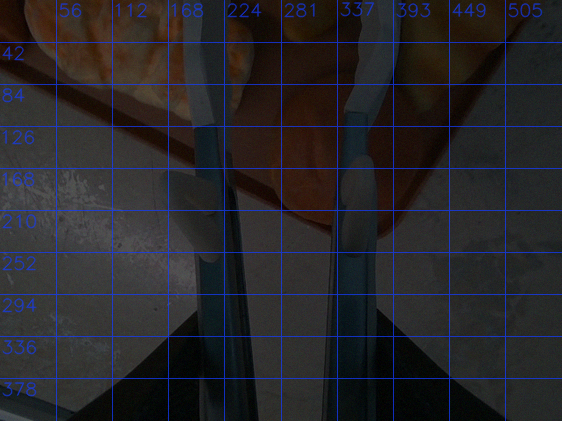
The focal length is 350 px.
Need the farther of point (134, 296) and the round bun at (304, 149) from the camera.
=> Point (134, 296).
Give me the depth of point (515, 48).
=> ~228 millimetres.
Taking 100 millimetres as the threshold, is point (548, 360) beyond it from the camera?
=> Yes.
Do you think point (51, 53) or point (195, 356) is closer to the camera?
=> Point (195, 356).
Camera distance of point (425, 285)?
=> ~269 millimetres.
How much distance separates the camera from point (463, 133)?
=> ~240 millimetres.
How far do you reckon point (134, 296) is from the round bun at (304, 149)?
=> ~166 millimetres.
